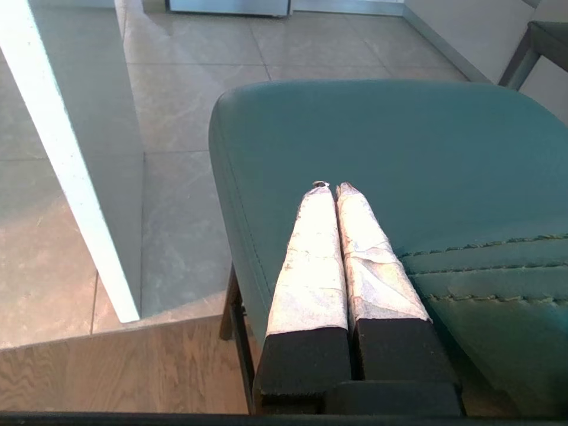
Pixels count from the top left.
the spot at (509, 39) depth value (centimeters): 156
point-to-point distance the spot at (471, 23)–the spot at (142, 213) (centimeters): 171
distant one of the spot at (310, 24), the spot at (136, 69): spot at (310, 24)
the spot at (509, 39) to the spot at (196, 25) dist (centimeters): 147
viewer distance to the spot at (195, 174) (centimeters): 122
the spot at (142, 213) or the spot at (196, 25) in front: spot at (142, 213)
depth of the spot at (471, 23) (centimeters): 177
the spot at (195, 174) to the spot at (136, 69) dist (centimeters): 70
